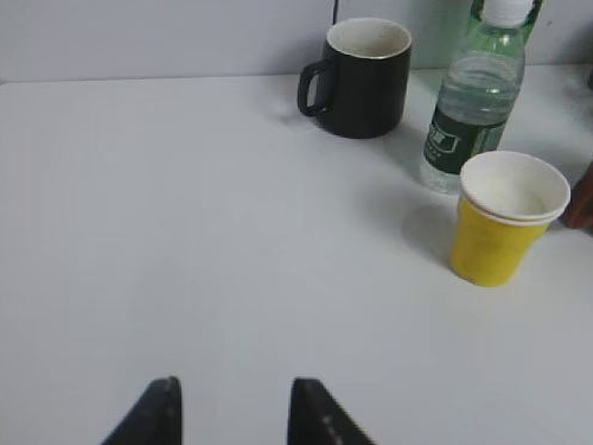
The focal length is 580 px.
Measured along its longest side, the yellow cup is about 9.8 cm.
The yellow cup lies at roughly 39.4 cm from the camera.
